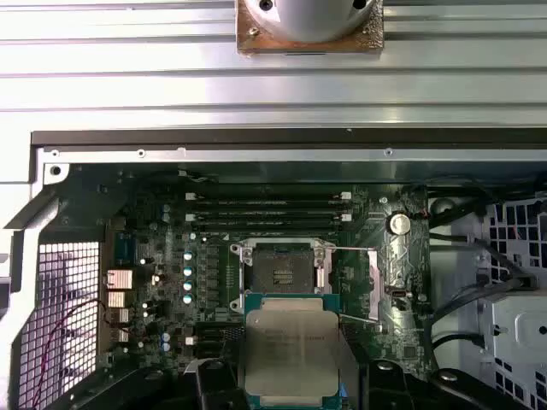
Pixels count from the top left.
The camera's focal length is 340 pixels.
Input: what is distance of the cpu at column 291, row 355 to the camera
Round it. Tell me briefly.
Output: About 15 centimeters.
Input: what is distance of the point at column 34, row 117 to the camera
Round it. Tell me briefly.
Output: About 37 centimeters.
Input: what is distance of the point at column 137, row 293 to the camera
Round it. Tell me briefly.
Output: About 33 centimeters.
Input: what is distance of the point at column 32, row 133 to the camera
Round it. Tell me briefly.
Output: About 19 centimeters.
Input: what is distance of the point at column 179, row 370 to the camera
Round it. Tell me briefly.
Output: About 32 centimeters.
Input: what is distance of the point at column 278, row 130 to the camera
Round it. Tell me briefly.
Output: About 19 centimeters.
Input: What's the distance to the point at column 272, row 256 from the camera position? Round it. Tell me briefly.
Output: Roughly 33 centimeters.
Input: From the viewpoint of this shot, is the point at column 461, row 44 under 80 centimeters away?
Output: yes
